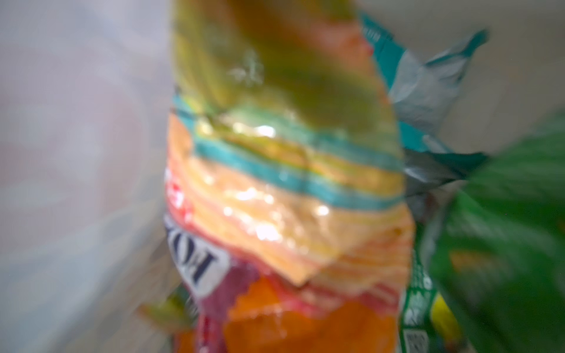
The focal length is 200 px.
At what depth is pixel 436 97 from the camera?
12.6 cm

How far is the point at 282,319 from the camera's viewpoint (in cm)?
5.5

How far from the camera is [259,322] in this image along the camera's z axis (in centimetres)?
5.5

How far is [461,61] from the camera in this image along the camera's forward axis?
0.126m

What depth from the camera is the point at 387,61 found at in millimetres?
125

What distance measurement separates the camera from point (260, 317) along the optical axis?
55 mm

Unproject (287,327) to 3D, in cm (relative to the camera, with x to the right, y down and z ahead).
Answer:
(0.1, 3.9, 5.4)

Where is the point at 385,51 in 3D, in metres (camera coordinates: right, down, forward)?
(0.065, -0.073, 0.125)

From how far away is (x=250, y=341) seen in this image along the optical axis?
0.178ft

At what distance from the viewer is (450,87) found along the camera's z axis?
12.8 centimetres

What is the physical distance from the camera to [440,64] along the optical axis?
12.9cm

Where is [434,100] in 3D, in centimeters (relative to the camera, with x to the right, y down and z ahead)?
(9.7, -4.4, 12.6)
